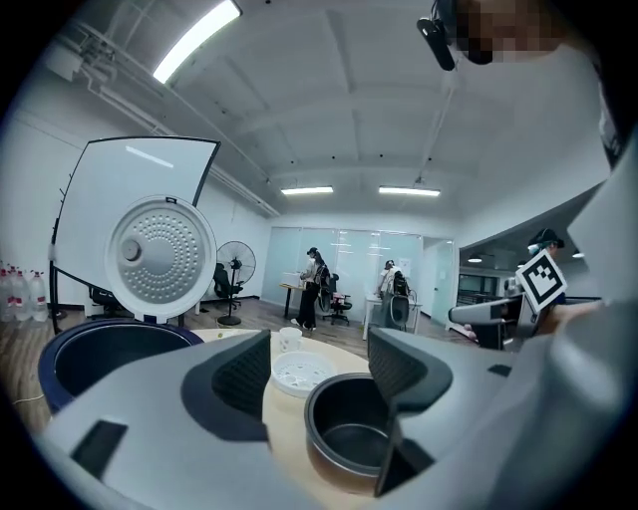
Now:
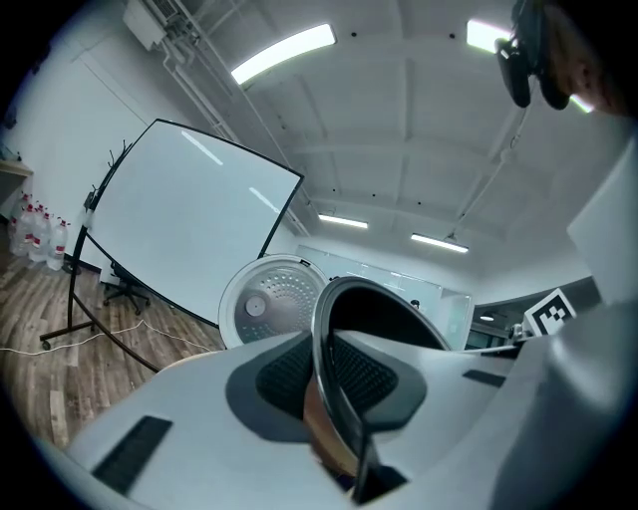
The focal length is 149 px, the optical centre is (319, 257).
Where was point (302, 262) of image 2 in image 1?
[170, 200]
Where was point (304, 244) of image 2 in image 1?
[277, 225]
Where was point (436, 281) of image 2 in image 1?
[415, 231]
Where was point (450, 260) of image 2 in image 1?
[425, 207]
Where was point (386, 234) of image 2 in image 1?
[355, 194]
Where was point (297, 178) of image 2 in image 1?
[213, 145]
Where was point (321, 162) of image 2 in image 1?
[271, 137]
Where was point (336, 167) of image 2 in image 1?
[287, 138]
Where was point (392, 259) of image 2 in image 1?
[367, 218]
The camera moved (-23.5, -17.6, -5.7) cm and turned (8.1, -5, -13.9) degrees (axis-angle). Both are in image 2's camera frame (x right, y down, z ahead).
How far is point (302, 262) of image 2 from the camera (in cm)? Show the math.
In image 1: (170, 200)
Lens distortion: too large to triangulate
Depth ≈ 33.8 cm
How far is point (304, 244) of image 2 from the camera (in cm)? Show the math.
In image 1: (277, 225)
Lens distortion: small
Corrected for the turn = (277, 225) rotated by (-8.1, 5, 13.9) degrees = (297, 240)
Disparity in x = 297 - 304 = -7 px, too small to triangulate
Depth ≈ 493.5 cm
